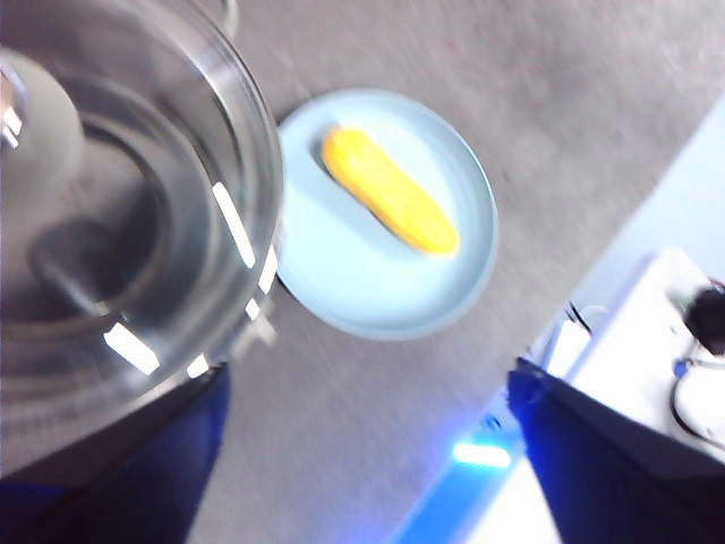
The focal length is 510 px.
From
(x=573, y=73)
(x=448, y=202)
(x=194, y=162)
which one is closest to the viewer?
(x=194, y=162)

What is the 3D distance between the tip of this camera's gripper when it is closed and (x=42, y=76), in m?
0.172

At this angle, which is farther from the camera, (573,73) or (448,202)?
(573,73)

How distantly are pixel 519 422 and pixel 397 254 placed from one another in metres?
0.315

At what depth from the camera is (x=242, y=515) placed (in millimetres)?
86

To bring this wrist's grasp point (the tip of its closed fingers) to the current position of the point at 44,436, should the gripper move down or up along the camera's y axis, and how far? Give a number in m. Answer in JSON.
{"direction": "down", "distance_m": 0.040}

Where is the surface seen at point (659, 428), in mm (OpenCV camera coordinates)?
(282, 153, 505)

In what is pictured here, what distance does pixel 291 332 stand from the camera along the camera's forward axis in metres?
0.381

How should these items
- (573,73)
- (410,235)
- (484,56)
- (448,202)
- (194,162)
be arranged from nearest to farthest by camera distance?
(194,162)
(410,235)
(448,202)
(484,56)
(573,73)

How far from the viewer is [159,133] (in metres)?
0.328

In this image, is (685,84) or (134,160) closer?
(134,160)

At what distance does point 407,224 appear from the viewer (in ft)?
1.316

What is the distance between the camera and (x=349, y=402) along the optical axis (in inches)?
15.25

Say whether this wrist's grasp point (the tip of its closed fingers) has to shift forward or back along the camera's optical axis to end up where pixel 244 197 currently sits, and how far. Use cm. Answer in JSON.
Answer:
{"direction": "forward", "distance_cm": 13.5}

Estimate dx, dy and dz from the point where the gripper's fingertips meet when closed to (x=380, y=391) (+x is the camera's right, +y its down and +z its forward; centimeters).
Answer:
(0.7, 6.5, 26.4)

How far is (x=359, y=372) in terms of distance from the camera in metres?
0.394

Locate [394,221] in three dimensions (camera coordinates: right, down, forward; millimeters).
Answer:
(19, -40, 402)

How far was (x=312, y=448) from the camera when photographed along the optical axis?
373 mm

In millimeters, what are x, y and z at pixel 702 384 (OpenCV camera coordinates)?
(340, 115, 529)

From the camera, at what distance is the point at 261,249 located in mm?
259

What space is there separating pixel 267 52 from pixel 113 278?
215 millimetres

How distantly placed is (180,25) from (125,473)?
0.260 m

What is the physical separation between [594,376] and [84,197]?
45.5 centimetres

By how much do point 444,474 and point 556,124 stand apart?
1.119 feet

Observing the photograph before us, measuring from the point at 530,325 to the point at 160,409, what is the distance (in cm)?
40.7

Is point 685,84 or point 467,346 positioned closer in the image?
point 467,346

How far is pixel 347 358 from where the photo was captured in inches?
15.44
